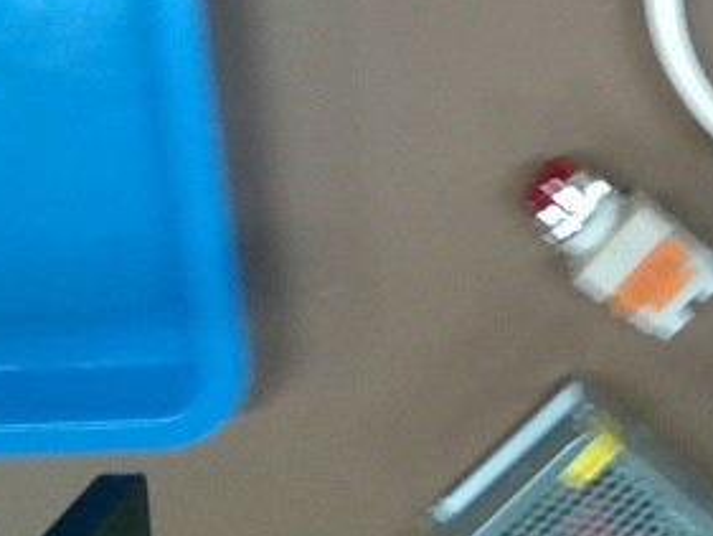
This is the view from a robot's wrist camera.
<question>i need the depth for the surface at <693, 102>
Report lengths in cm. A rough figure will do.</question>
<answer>Looks like 35 centimeters.</answer>
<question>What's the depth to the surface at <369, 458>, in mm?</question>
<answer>Close to 446 millimeters.</answer>
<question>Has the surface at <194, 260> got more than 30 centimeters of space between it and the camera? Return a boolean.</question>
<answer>true</answer>
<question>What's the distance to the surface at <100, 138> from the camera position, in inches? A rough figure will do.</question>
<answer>Close to 16 inches.</answer>
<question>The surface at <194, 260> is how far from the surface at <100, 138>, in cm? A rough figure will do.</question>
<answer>Just about 6 centimeters.</answer>
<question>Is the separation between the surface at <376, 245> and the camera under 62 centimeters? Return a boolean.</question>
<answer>true</answer>
